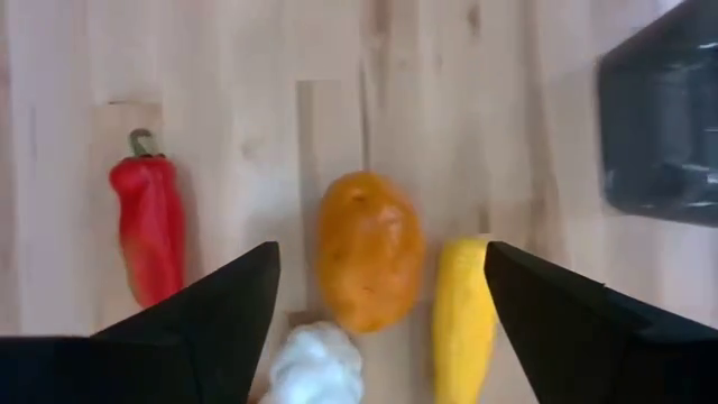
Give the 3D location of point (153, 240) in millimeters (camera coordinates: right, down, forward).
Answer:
(-115, 23, 205)

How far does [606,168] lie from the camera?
263mm

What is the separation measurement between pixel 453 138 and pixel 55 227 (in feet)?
0.875

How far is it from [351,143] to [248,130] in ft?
0.226

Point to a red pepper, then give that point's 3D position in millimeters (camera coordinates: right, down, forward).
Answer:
[149,226], at (-117, 15, 205)

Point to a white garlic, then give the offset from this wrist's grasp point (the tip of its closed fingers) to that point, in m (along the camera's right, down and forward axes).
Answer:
[315,359], offset (-0.034, 0.071, 0.095)

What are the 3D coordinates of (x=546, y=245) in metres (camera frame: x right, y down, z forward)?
(0.137, 0.033, 0.263)

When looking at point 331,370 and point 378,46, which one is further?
point 378,46

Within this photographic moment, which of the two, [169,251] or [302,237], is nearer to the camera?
[169,251]

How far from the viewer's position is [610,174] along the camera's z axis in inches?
10.17

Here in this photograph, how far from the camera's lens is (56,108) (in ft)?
0.754

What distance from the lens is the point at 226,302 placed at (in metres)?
0.071

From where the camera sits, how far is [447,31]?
10.13 inches

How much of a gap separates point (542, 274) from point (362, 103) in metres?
0.191

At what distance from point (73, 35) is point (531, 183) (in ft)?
1.055

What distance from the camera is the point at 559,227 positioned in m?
0.264

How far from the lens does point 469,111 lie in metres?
0.258

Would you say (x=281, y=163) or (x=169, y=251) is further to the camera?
(x=281, y=163)

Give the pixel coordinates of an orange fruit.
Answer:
(370, 264)

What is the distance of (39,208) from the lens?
0.749ft
